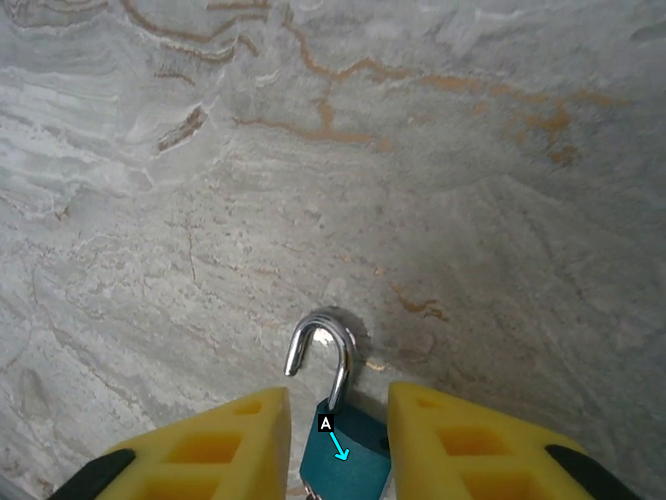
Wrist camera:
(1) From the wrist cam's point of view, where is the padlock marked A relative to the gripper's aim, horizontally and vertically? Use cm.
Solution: Right by 0.2 centimeters, down by 2.1 centimeters.
